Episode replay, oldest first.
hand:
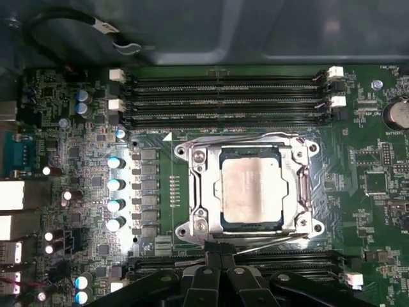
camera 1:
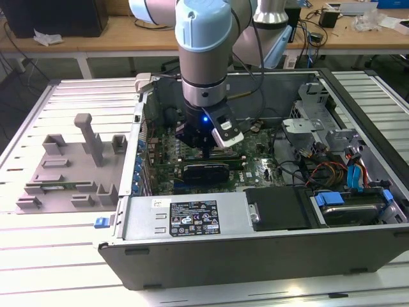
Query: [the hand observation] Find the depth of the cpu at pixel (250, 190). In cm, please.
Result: The photo places the cpu at pixel (250, 190) at a depth of 17.1cm.
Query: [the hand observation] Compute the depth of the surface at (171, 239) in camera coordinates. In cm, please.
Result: The camera's distance to the surface at (171, 239) comes out to 17.5cm.
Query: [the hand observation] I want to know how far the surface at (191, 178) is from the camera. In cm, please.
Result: The surface at (191, 178) is at a depth of 17.5cm.
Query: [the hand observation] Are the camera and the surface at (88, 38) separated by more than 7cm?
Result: Yes
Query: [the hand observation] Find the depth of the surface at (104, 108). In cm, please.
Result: The camera sees the surface at (104, 108) at a depth of 18.3cm.
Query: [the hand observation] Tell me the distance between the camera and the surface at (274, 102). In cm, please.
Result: Measured from the camera, the surface at (274, 102) is 18.5cm away.
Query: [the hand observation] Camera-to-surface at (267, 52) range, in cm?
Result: From where the picture was taken, the surface at (267, 52) is about 17.4cm away.
